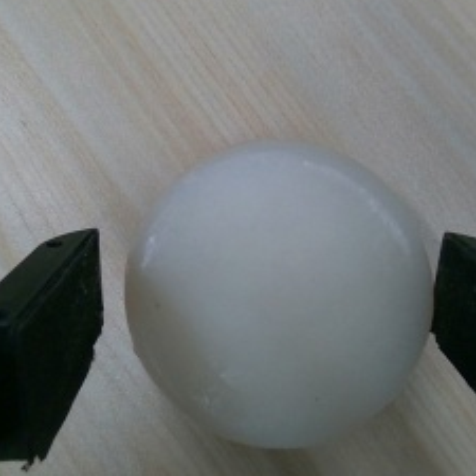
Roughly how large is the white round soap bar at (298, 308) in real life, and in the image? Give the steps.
Actual size ≈ 6.2 cm
Opposite edges: (159, 203), (401, 385)
Size in the image = √((401 − 159)² + (385 − 203)²) = 303 px
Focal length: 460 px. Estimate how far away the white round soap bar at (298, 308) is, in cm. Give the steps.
Depth = focal length × actual size ÷ size in the image = 460 × 6.2 ÷ 303 = 9.4 cm
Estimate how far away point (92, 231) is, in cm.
9.0
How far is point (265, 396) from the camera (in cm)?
9.2
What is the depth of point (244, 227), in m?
0.092
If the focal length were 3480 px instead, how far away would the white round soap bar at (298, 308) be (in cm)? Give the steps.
Depth = focal length × actual size ÷ size in the image = 3480 × 6.2 ÷ 303 = 71.2 cm
